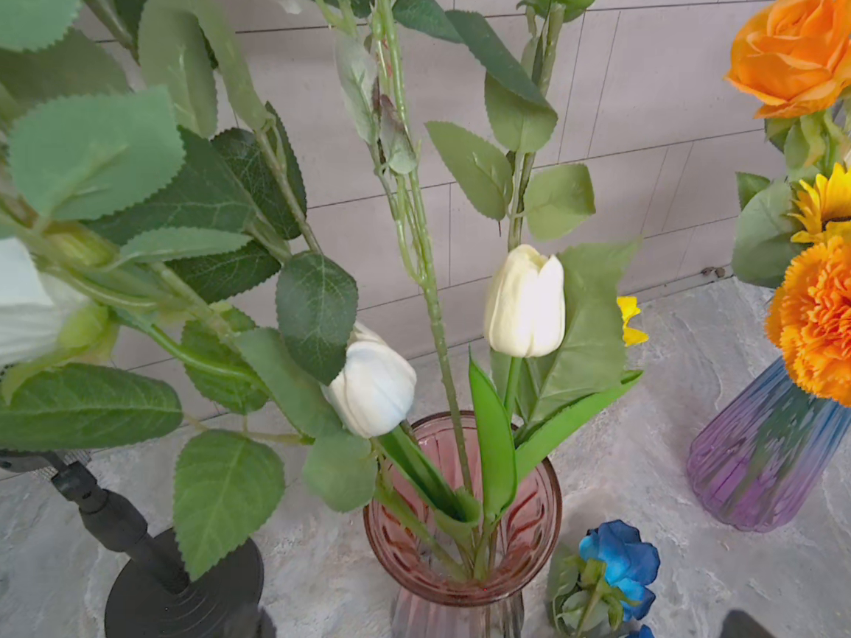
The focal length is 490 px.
left or right from the jaws to the blue rose at (614,544) = Right.
forward gripper travel left to the vase at (761,452) = 27 cm.
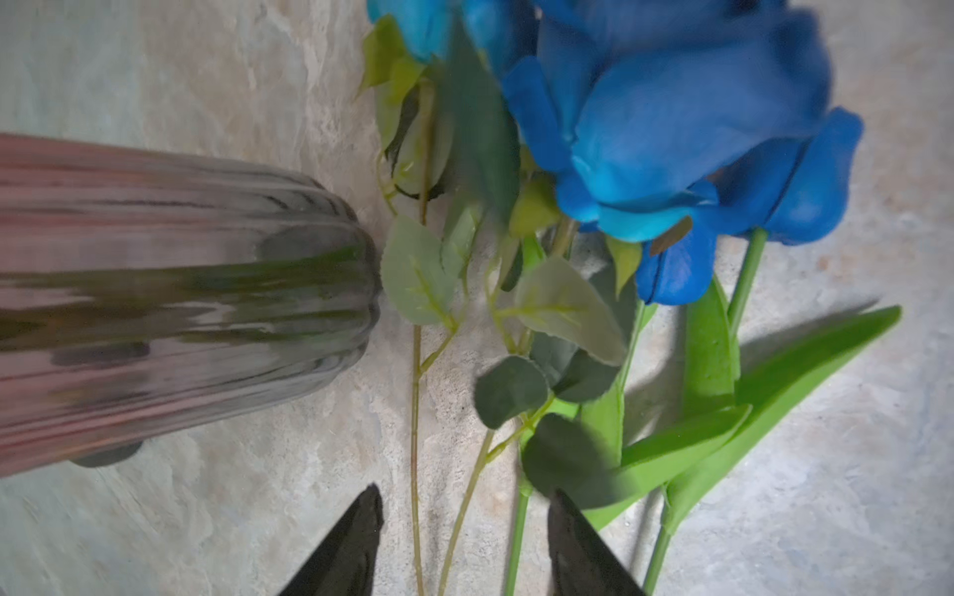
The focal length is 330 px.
left or right from the jaws to the green stem at (664,537) = Right.
forward gripper travel left to the green stem at (664,537) = 3 cm.
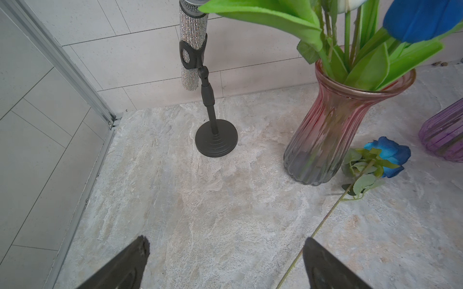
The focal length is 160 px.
left or right from the jaws to the microphone at (193,19) = Left.
forward gripper travel left to the black round stand at (214,146) = 30 cm.
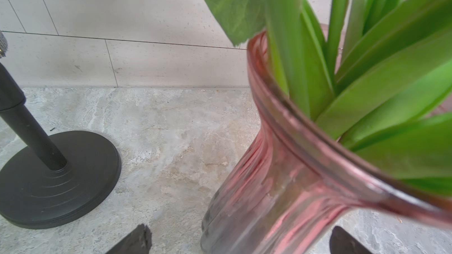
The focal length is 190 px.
left or right from the jaws to the black stand at (59,177) = Left.
forward gripper travel left to the pink vase at (257,225) = 2 cm.
